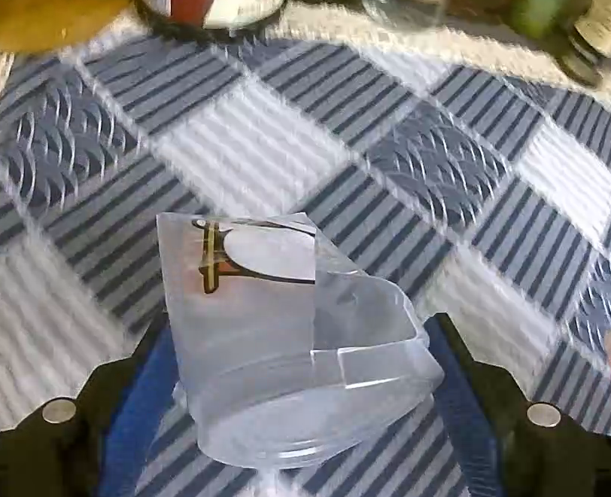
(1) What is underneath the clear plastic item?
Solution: A patterned cloth
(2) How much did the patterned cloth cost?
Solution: The photo can't show that
(3) nearer the camera? the spot at (244, 172) or the spot at (600, 16)
Solution: Between the spot at (244, 172) and the spot at (600, 16), the one closer to the camera is the spot at (244, 172).
(4) I want to know how far the blue-and-white patterned tablecloth at (272, 139) is from the camera. A rough figure will do.
Solution: From the lens, the blue-and-white patterned tablecloth at (272, 139) is about 239 millimetres away.
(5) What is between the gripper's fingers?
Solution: A clear plastic container
(6) What distance is the spot at (597, 42) from the camera at? A rough figure will do.
Solution: In this image, the depth of the spot at (597, 42) is roughly 288 millimetres.
